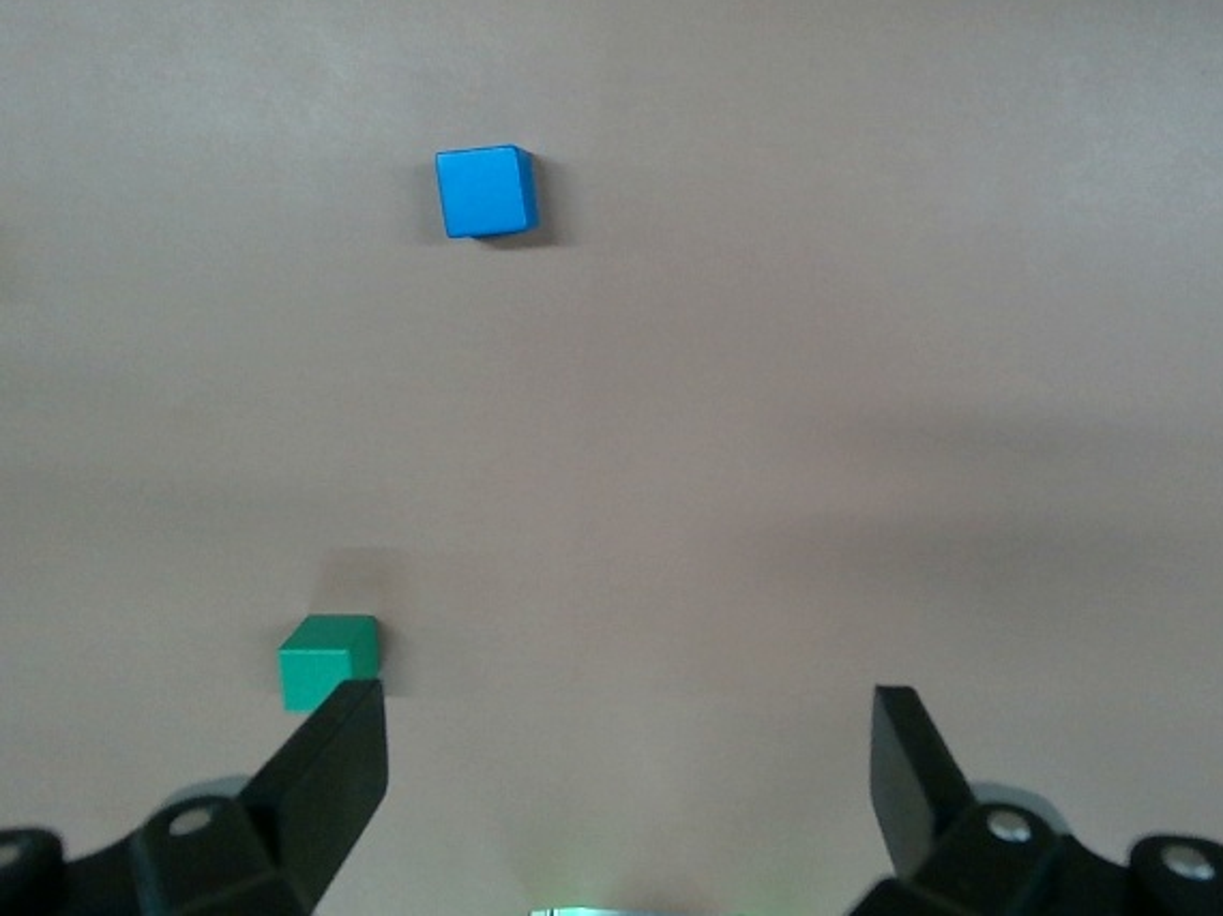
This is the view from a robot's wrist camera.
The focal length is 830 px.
Question: What gripper opening do I need for the blue block at (488, 198)?
Answer: 53 mm

